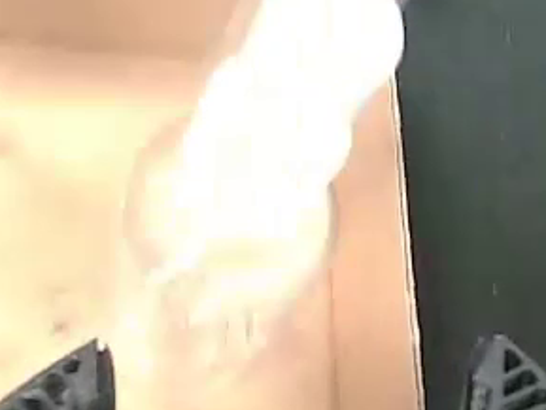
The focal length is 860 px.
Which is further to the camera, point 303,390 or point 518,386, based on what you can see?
point 303,390

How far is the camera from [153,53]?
0.861 ft

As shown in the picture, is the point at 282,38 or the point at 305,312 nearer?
the point at 282,38

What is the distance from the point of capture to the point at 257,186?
0.122 m

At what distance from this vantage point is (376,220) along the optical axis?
0.695 feet

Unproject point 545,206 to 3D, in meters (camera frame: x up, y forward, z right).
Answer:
(-0.001, 0.271, 0.083)

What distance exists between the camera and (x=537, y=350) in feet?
0.828

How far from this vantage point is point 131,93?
26.0 cm

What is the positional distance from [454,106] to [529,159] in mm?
28

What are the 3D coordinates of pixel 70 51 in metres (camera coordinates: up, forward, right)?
(0.046, 0.256, -0.061)

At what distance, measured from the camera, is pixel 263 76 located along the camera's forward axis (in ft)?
0.340

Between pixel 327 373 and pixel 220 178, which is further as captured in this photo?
pixel 327 373

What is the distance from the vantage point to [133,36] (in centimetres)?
25.4

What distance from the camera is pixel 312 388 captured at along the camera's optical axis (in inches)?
9.06

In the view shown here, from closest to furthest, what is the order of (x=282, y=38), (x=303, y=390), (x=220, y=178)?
1. (x=282, y=38)
2. (x=220, y=178)
3. (x=303, y=390)

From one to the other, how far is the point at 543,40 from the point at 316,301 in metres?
0.124

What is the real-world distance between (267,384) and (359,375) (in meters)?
0.027

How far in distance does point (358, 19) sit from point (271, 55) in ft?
0.037

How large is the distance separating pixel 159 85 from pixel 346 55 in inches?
6.80

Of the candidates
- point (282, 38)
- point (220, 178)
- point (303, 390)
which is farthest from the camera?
point (303, 390)

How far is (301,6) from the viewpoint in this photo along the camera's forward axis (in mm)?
95

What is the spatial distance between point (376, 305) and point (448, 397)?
0.167 ft

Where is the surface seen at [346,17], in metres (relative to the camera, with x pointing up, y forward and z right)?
(0.020, 0.095, 0.008)
